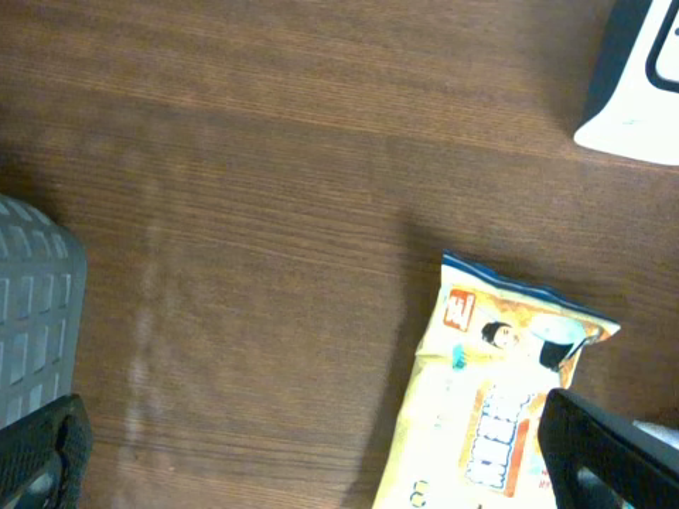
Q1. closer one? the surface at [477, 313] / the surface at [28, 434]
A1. the surface at [28, 434]

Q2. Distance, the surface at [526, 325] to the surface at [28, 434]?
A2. ~11.7 inches

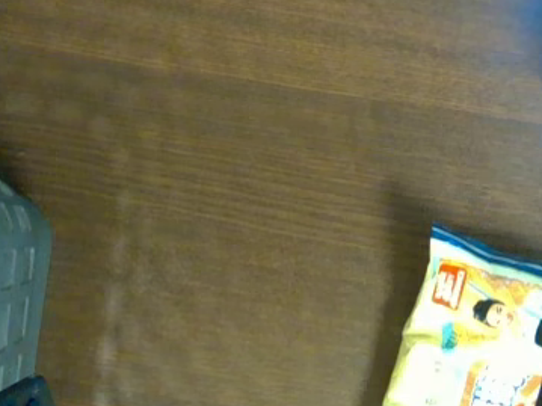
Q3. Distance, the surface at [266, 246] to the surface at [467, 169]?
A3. ~6.0 inches

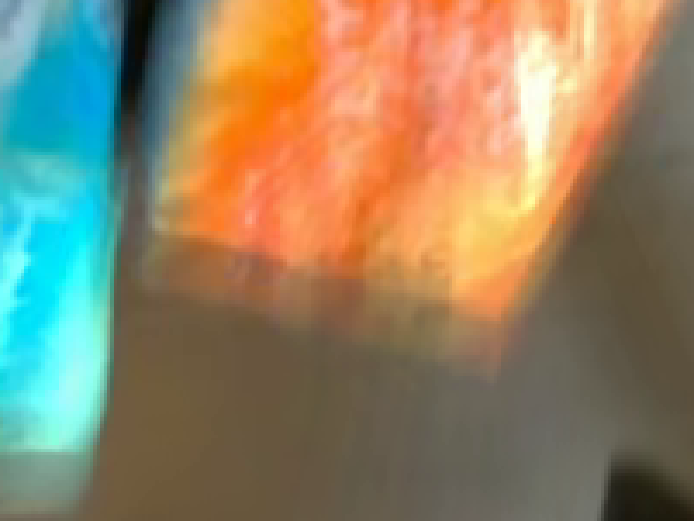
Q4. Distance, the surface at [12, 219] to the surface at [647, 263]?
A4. ~4.2 inches

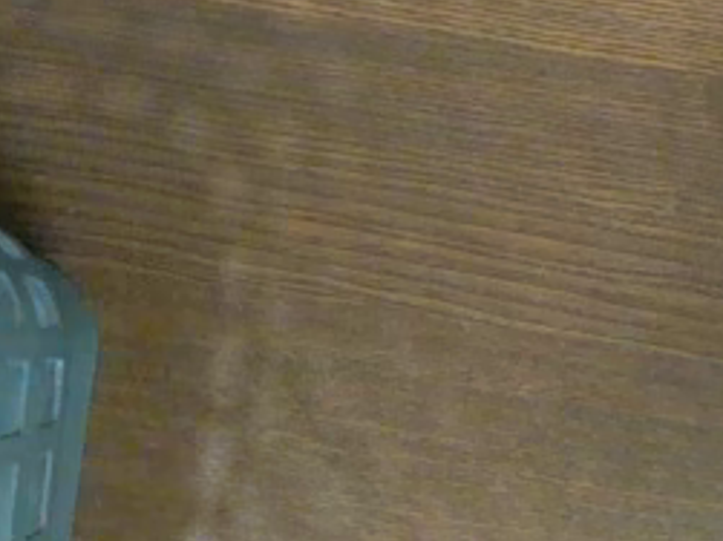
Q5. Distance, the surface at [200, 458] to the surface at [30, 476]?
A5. ~2.4 inches

